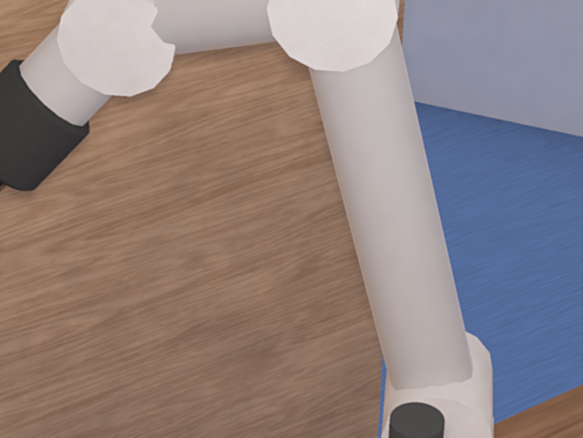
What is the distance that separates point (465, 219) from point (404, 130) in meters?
2.03

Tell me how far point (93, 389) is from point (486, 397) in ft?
1.58

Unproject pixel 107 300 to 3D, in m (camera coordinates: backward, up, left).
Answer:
(-1.382, -0.070, 0.157)

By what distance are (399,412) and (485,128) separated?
240.2 centimetres

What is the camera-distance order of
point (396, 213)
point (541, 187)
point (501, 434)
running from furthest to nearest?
point (541, 187) → point (501, 434) → point (396, 213)

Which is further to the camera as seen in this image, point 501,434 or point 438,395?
point 501,434

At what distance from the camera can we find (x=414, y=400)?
1023 mm

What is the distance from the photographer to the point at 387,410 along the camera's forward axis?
3.422 ft

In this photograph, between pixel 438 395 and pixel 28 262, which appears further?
pixel 28 262

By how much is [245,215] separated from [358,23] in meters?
0.56

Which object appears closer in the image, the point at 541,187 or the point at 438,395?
the point at 438,395

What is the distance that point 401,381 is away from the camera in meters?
1.04

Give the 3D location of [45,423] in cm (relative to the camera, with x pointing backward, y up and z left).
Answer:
(-140.8, -17.8, 21.5)

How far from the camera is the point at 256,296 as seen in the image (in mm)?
1482

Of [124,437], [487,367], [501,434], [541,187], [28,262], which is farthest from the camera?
[541,187]

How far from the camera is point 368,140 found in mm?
936

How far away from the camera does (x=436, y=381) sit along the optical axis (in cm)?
102.7

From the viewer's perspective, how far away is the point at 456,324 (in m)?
1.02

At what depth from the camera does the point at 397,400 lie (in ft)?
3.40

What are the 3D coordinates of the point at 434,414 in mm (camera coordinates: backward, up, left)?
(-877, -106, -78)

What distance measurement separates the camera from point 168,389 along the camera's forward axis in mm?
1474

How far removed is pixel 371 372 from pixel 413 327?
0.63m

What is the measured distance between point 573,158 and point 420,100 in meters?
0.36
